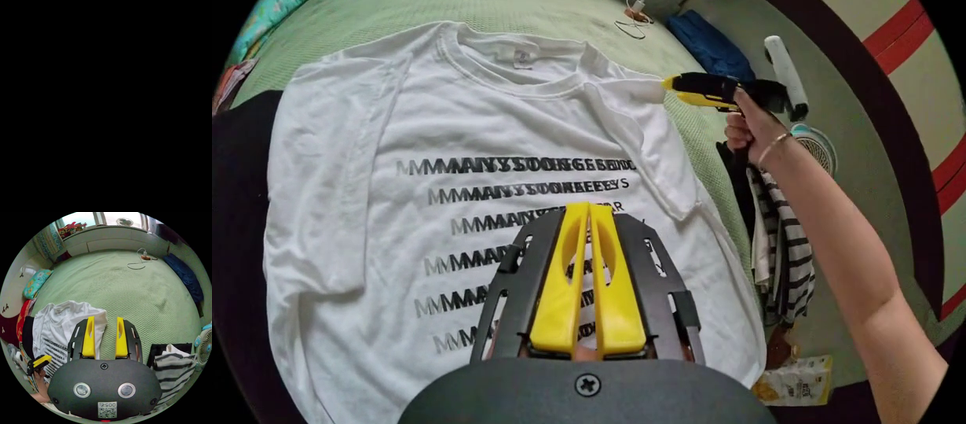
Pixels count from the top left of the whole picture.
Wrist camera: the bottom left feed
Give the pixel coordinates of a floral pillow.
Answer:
(36, 283)

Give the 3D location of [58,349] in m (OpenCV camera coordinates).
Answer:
(-0.250, 0.158, 0.235)

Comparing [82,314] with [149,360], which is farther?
[82,314]

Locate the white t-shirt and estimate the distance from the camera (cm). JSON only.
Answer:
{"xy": [64, 322], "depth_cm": 25.8}

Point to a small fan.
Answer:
[205,344]

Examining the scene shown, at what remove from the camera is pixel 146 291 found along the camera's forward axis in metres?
0.269

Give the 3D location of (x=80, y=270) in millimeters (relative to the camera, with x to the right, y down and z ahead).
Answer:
(-244, -445, 432)

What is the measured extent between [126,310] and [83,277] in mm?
392

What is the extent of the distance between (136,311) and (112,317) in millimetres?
106

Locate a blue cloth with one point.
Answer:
(185,274)

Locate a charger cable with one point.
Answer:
[141,259]

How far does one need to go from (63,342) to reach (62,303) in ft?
0.656

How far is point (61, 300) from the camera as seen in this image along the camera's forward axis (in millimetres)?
323

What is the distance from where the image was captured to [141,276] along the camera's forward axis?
1.041ft

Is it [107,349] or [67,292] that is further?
[67,292]

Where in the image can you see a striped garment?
[174,366]

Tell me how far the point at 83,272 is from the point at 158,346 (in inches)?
26.40

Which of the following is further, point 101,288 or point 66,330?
point 101,288

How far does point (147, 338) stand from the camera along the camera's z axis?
197 millimetres

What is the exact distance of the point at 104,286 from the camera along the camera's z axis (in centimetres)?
31.3

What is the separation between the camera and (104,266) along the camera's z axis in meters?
0.407

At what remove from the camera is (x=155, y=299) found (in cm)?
24.7

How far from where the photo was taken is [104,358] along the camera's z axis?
0.627 ft
